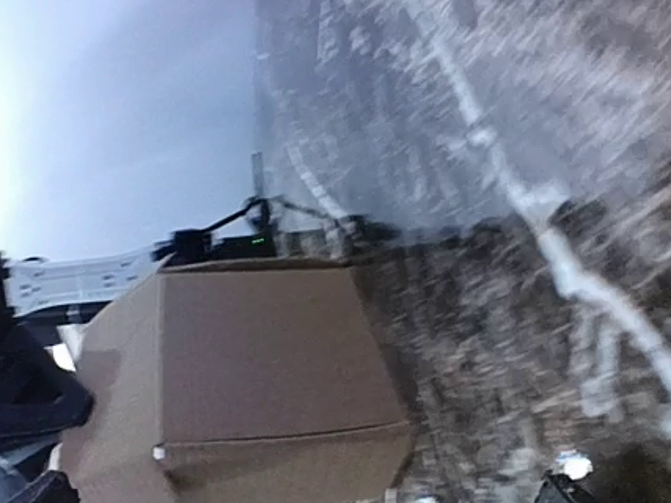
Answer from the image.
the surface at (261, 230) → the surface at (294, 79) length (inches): 13
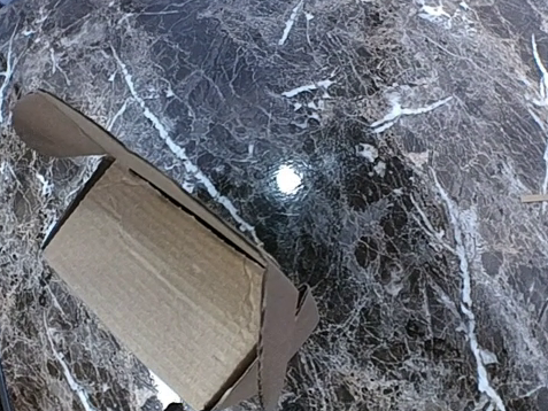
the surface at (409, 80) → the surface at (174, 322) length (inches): 10
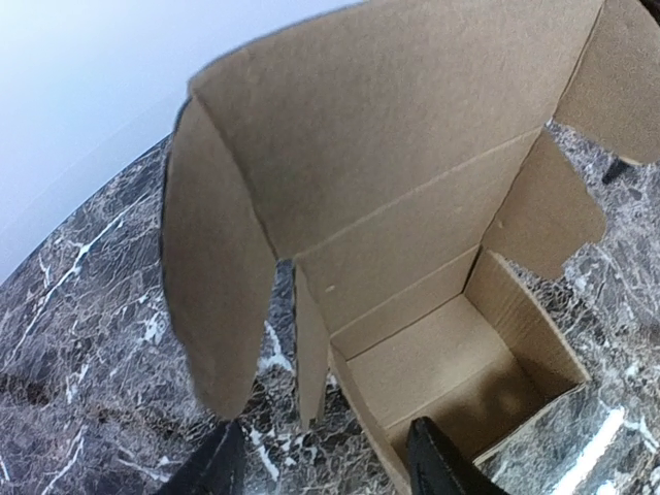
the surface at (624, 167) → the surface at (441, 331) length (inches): 6
